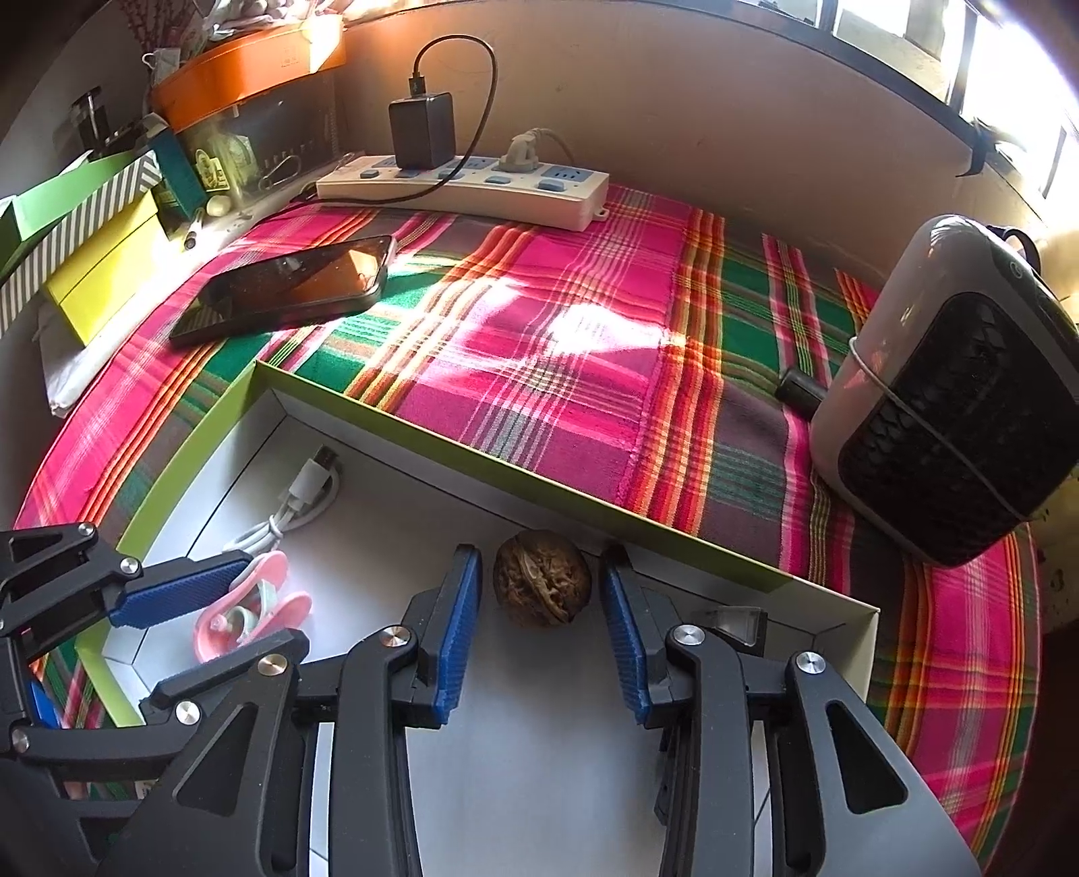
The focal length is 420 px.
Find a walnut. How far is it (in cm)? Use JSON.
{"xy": [541, 573], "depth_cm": 10.6}
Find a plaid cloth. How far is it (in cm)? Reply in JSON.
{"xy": [616, 360], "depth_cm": 18.6}
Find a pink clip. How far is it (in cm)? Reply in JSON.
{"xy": [215, 629], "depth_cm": 9.7}
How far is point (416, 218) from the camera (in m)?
0.27
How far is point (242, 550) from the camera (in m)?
0.12
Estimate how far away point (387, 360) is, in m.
0.18
